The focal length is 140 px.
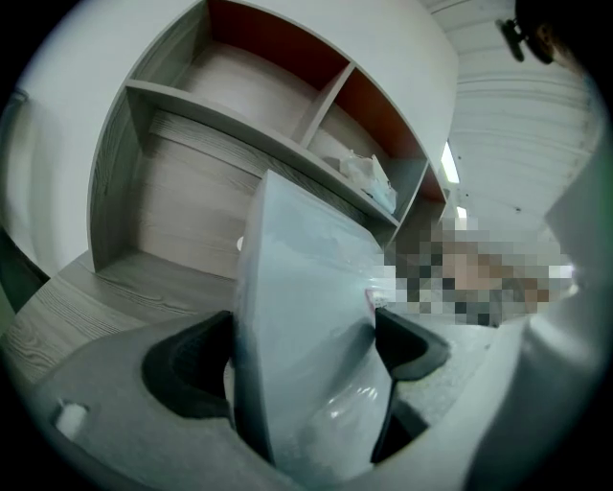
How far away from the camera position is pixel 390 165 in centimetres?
40.0

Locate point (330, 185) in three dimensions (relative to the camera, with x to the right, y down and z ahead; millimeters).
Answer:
(52, -130, 302)

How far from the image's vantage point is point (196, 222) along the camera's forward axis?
0.28m

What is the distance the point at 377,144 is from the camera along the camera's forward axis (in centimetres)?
36.4

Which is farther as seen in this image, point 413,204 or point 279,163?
point 413,204

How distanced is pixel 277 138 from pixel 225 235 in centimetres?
24.9

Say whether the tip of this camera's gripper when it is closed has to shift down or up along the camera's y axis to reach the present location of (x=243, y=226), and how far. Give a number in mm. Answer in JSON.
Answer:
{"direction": "up", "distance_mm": 97}

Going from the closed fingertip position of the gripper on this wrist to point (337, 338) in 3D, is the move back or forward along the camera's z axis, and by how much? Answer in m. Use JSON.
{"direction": "back", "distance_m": 0.027}

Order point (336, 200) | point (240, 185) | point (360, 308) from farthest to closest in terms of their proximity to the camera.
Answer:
1. point (336, 200)
2. point (240, 185)
3. point (360, 308)

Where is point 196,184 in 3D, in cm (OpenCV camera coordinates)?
(-23.7, -12.9, 25.3)

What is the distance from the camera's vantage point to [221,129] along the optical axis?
20.6 cm

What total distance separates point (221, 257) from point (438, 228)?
2.394ft

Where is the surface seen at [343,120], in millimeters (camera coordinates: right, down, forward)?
(94, -326, 304)

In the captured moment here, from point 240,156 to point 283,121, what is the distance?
128 millimetres

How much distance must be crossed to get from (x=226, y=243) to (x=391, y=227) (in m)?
0.43

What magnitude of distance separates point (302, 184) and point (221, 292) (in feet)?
1.07

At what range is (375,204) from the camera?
28.3 cm

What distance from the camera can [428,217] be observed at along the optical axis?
47.7cm

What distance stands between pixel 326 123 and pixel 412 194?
11.29 inches

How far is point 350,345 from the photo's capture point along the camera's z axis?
0.276ft

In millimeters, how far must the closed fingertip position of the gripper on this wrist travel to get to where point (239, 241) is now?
297

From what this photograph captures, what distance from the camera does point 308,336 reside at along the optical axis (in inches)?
2.90

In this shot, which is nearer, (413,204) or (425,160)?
(425,160)

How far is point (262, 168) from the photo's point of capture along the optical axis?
0.28 meters

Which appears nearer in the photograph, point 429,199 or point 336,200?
point 336,200

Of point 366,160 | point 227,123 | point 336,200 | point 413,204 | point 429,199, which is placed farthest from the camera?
point 413,204

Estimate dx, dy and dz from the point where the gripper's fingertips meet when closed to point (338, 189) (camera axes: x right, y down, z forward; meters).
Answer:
(0.061, -0.176, 0.193)
